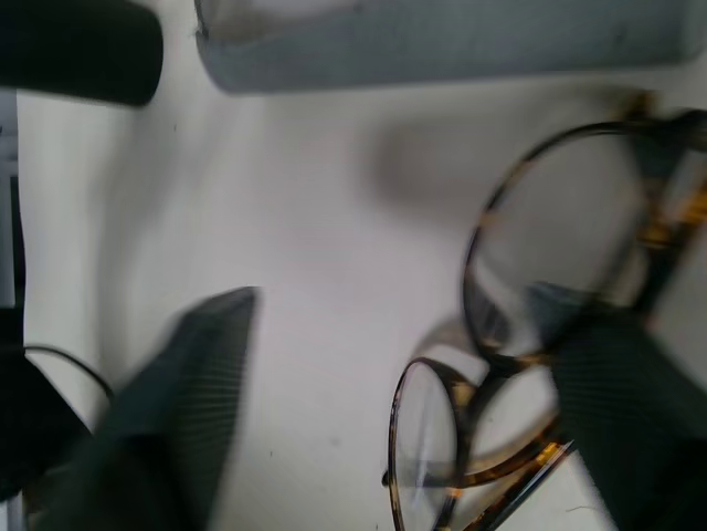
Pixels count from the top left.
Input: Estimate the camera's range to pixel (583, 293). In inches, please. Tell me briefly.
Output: The distance from the camera to pixel (583, 293) is 3.7 in.
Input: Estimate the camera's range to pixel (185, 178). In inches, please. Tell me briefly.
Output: The distance from the camera to pixel (185, 178) is 9.5 in.
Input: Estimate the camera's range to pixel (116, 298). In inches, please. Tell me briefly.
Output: The distance from the camera to pixel (116, 298) is 12.8 in.
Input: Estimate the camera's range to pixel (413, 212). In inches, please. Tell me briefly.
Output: The distance from the camera to pixel (413, 212) is 5.4 in.
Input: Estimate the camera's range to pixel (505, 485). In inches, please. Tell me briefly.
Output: The distance from the camera to pixel (505, 485) is 4.6 in.
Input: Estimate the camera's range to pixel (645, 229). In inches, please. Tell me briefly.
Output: The distance from the camera to pixel (645, 229) is 3.4 in.
